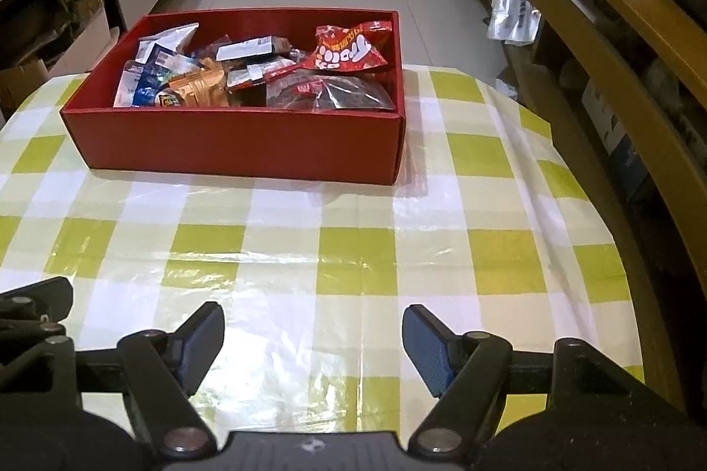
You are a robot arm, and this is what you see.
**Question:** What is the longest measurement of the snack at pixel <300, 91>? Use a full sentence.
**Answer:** Physically, the snack at pixel <300, 91> is about 89 millimeters in length.

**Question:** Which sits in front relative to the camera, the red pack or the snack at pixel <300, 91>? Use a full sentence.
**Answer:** Measured from the camera, the closer of the red pack and the snack at pixel <300, 91> is the snack.

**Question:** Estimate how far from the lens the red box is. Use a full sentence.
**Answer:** Along the camera's viewing axis, the red box is 321 millimeters out.

